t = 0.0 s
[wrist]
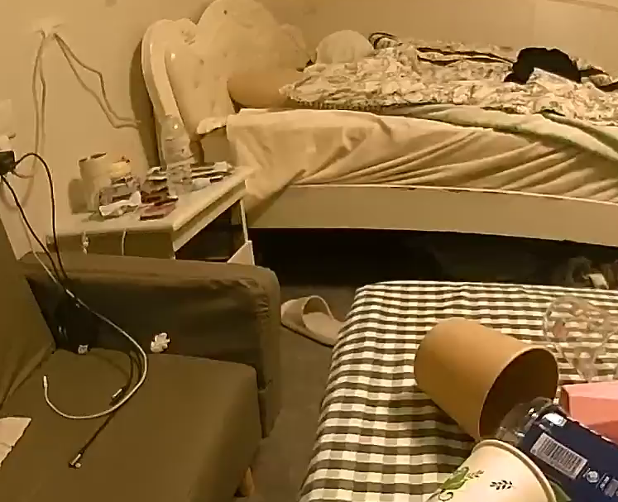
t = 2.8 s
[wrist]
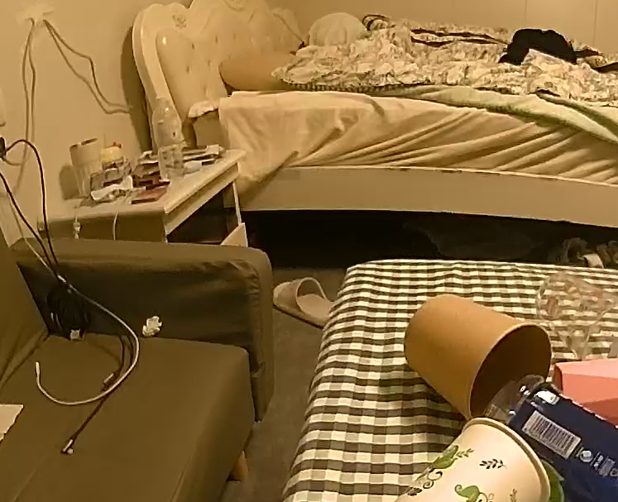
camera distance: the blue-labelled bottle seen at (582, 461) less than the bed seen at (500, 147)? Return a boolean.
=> true
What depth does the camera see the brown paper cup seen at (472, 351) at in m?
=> 0.32
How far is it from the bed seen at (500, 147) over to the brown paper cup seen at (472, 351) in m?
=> 1.19
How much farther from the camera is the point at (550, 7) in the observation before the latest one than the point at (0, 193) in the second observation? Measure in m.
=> 1.39
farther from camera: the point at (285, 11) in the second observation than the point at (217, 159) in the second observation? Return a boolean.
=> true
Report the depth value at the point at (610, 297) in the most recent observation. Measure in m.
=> 0.50
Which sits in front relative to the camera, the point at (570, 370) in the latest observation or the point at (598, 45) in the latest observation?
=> point at (570, 370) in the latest observation
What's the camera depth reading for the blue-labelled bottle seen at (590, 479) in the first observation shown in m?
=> 0.24
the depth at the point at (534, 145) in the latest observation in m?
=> 1.34
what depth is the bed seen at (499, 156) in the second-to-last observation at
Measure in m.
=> 1.38
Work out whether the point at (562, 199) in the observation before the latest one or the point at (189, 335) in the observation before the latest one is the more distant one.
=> point at (562, 199) in the observation before the latest one
